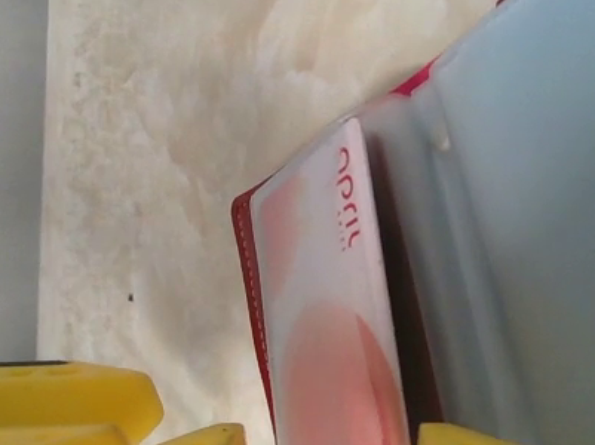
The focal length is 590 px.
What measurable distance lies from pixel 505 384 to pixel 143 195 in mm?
210

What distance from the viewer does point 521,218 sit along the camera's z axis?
90 mm

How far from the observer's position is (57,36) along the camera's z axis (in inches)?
17.03

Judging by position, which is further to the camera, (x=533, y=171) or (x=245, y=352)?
(x=245, y=352)

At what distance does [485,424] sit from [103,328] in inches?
10.78

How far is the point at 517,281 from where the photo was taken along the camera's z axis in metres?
0.09

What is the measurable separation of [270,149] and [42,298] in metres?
0.38

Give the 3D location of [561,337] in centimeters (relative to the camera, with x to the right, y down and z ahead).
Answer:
(3.9, 1.7, 8.4)

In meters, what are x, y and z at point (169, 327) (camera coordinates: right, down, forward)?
(-0.053, 0.043, 0.245)

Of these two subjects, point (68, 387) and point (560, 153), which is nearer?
point (560, 153)

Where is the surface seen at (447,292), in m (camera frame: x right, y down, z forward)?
(0.027, 0.013, 0.103)

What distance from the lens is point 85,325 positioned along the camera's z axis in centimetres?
36.6

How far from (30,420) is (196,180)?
0.321 ft

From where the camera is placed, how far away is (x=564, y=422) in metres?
0.08

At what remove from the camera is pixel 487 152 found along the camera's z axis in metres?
0.10

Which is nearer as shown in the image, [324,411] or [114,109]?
[324,411]

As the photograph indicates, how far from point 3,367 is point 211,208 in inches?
3.21

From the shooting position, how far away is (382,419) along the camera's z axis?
0.10 metres

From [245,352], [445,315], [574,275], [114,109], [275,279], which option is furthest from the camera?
[114,109]

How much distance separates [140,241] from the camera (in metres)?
0.28

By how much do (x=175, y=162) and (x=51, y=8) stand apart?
0.932 feet

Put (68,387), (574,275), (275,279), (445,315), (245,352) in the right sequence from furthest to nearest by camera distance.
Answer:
1. (245,352)
2. (68,387)
3. (275,279)
4. (445,315)
5. (574,275)

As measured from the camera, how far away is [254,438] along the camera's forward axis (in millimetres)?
183
